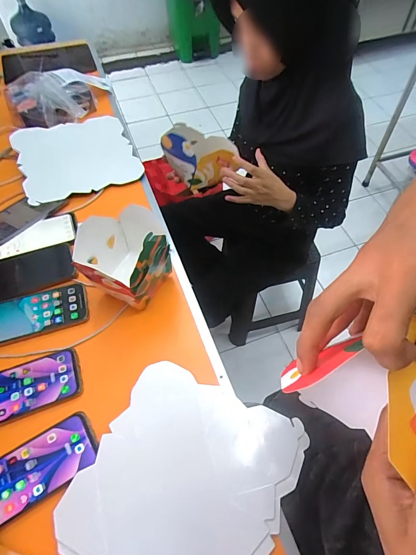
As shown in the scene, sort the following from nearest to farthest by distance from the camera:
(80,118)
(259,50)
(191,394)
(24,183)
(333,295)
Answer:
(333,295) < (191,394) < (259,50) < (24,183) < (80,118)

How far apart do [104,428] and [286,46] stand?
0.740 m

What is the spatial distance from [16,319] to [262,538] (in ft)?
1.604

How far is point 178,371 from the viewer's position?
495mm

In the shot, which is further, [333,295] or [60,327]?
[60,327]

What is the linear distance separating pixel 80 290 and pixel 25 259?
12.7cm

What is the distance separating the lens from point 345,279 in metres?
0.189

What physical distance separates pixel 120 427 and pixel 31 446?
0.119m

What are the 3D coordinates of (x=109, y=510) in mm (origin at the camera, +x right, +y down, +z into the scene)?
(-122, 291, 405)

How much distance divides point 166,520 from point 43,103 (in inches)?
35.12

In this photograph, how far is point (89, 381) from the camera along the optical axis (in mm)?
502

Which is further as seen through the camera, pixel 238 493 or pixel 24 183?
pixel 24 183

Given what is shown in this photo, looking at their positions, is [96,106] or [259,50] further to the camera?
[96,106]

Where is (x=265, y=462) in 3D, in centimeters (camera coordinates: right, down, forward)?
(7.8, 24.8, 42.4)

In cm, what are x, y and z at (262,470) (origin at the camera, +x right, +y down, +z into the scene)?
(7.3, 25.6, 41.9)

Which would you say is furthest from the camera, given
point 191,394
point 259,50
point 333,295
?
point 259,50

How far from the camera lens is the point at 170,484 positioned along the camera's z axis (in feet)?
1.382

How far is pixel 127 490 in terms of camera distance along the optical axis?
41.7 cm

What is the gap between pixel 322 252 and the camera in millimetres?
1780

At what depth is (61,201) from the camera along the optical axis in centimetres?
69.9

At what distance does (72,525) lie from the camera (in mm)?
395

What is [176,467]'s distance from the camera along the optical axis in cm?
43.2

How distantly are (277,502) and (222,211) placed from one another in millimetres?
830
